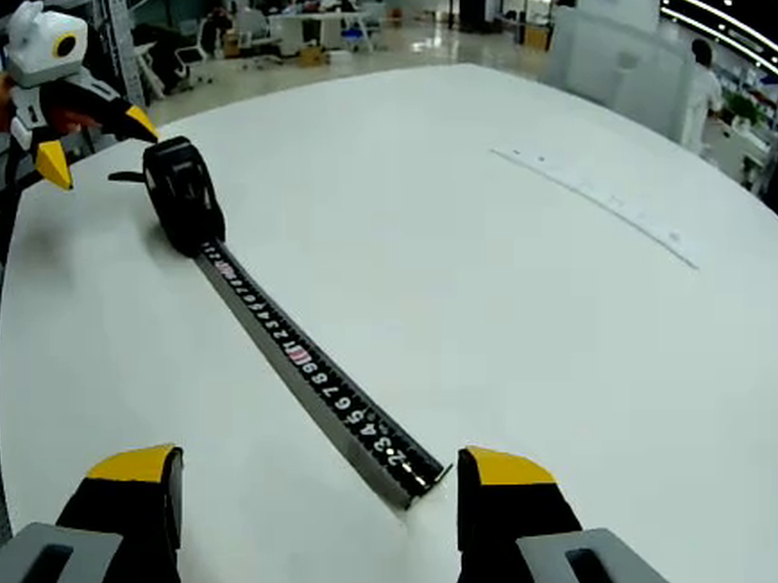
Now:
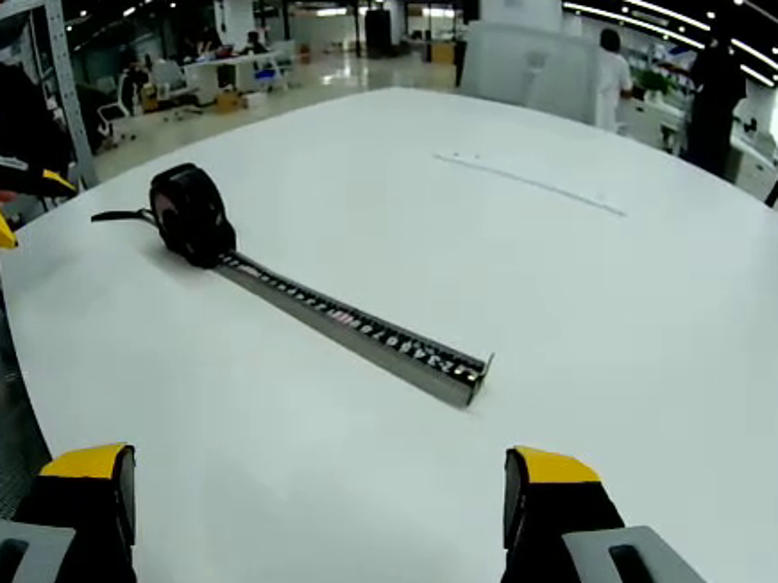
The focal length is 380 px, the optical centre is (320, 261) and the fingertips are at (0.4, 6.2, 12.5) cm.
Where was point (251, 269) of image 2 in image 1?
[228, 267]
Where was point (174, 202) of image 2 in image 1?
[158, 181]
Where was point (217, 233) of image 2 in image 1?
[205, 218]
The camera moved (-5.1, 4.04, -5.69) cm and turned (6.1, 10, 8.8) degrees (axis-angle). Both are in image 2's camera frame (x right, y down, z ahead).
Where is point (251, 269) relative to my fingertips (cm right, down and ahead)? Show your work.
Match in image 1: (228, 267)
Lens distortion: small
Corrected for the turn = (228, 267) rotated by (-6.1, -10, -8.8) degrees = (158, 330)
Disparity in x = 158 - 251 = -93 px
Pixels from centre = 158 - 320 = -162 px
Depth = (focal length * move right - pixels from centre * move ahead) / disparity = (380 * (-5.1) - (-162) * (-5.69)) / (-93) = (-1938 - 921.78) / (-93) = -2859.78 / (-93) = 30.8 cm
Right of the camera = (x - centre x) * depth / focal length = (251 - 320) * 30.8 / 380 = -5.6 cm
Down from the camera = (y - centre y) * depth / focal length = (269 - 261) * 30.8 / 380 = 0.6 cm
From the fingertips = (right, down, depth) - fingertips = (-5.6, 0.6, 30.8) - (0.4, 6.2, 12.5) = (-6.0, -5.6, 18.3) cm
Between the fingers? no
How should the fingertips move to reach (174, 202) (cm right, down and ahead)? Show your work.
Match in image 1: (158, 181)
Lens distortion: small
Corrected for the turn = (158, 181) rotated by (-6.1, -10, -8.8) degrees = (67, 250)
Disparity in x = 67 - 174 = -107 px
Pixels from centre = 67 - 320 = -253 px
Depth = (focal length * move right - pixels from centre * move ahead) / disparity = (380 * (-5.1) - (-253) * (-5.69)) / (-107) = (-1938 - 1439.57) / (-107) = -3377.57 / (-107) = 31.6 cm
Right of the camera ~ -13.0 cm
Down from the camera ~ -5.2 cm
From the fingertips = (right, down, depth) - fingertips = (-13.0, -5.2, 31.6) - (0.4, 6.2, 12.5) = (-13.4, -11.4, 19.1) cm
Between the fingers? no
